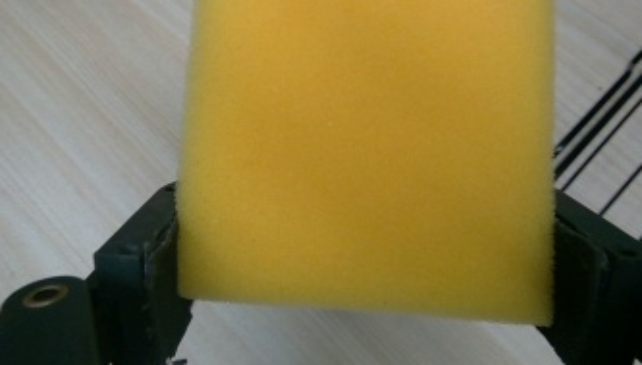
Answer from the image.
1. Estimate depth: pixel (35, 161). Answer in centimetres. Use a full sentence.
The range from the camera to pixel (35, 161) is 21.2 cm.
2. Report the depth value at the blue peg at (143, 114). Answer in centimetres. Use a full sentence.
This photo doesn't show any blue peg.
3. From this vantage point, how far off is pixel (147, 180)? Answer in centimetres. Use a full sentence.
Pixel (147, 180) has a depth from the camera of 21.2 cm.
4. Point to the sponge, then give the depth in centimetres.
(369, 122), 7.4 cm
